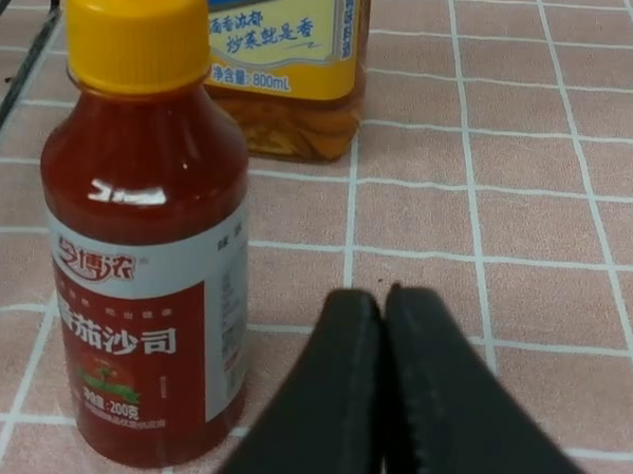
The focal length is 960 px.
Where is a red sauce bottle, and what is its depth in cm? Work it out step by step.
Pixel: (146, 150)
Edge pixels: (42, 172), (245, 145)
Size in pixels = √((245 − 42)² + (172 − 145)²) = 205 px
True size ≈ 5.3 cm
Depth = focal length × true size / size in pixels = 960 × 5.3 / 205 = 24.8 cm
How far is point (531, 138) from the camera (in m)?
0.449
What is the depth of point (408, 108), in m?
0.463
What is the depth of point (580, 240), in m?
0.394
